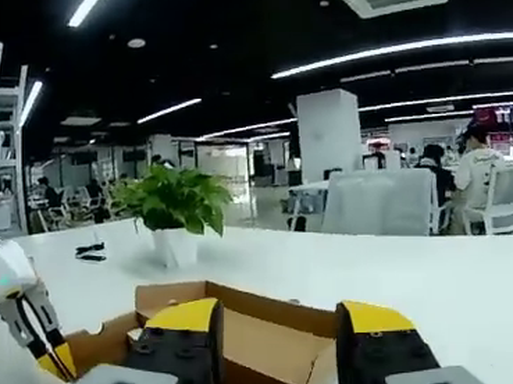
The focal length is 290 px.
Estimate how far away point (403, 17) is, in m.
2.632
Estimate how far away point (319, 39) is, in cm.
328.6
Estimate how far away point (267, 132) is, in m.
5.095
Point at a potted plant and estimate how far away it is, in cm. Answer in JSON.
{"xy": [166, 208], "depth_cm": 81.2}
